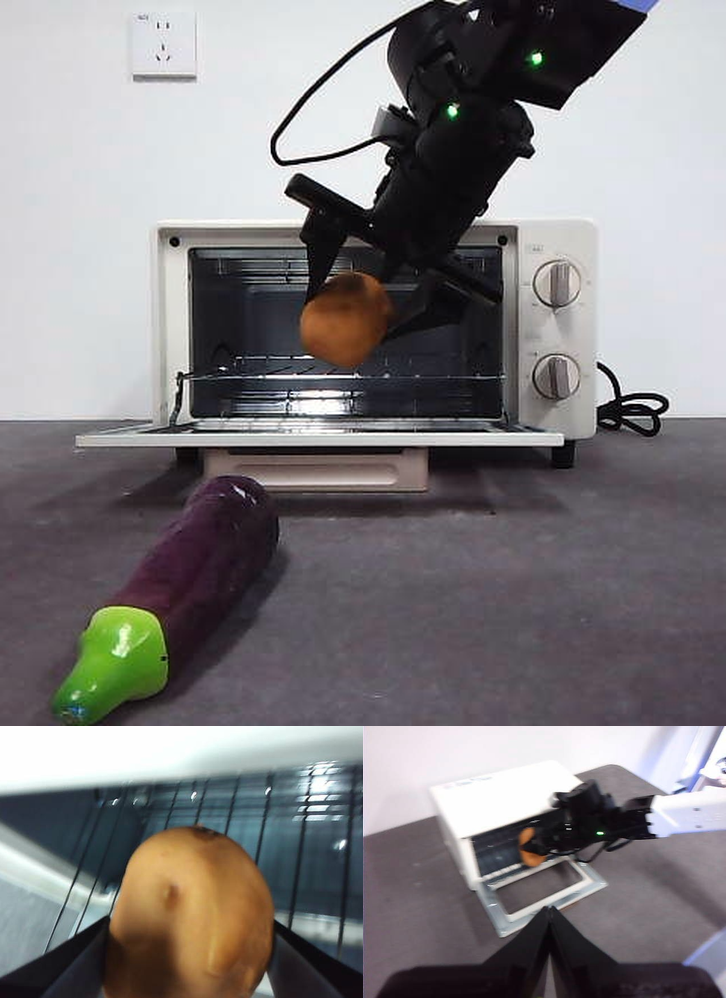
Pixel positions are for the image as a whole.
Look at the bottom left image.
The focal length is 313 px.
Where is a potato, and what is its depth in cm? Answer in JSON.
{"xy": [193, 922], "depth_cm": 9.0}
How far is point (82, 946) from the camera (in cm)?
10.0
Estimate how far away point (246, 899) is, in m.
0.094
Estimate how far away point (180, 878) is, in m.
0.093
